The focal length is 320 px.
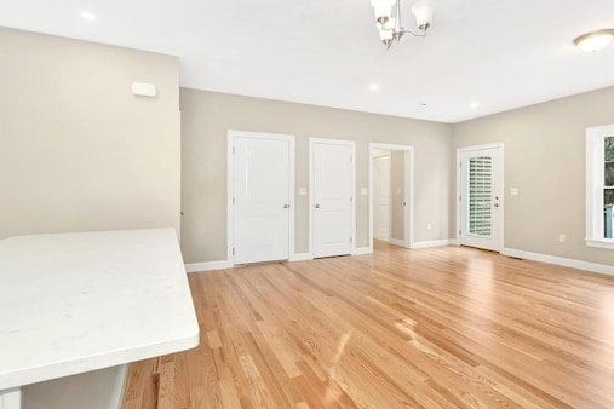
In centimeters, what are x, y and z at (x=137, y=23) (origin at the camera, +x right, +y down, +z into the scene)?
(-146, -158, 281)

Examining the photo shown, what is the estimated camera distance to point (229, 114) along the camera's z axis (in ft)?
15.7

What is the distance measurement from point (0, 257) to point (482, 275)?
4739mm

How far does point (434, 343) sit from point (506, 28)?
108 inches

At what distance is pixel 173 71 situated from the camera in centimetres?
343

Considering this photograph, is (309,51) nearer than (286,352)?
No

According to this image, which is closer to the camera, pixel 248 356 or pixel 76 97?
pixel 248 356

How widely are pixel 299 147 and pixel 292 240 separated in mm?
1534

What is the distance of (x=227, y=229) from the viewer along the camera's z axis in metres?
4.84

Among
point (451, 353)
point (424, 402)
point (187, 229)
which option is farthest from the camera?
point (187, 229)

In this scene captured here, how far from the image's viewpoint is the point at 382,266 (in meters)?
4.86

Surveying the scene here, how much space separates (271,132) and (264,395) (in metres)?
3.83

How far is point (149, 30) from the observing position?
293cm

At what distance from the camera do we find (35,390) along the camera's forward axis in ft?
2.76

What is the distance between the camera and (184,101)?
4.54 m

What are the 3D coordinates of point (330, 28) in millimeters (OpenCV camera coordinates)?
(216, -1572, 2735)

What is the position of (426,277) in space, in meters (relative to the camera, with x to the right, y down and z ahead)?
(1.63, 0.98, 4.21)

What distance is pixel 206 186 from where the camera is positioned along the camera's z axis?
4702 millimetres

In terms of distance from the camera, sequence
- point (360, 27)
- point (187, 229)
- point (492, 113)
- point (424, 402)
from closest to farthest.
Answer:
point (424, 402)
point (360, 27)
point (187, 229)
point (492, 113)

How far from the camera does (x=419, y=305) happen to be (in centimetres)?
322

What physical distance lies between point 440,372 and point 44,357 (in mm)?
2137

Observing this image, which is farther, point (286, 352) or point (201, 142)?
point (201, 142)

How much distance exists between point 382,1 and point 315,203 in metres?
3.65
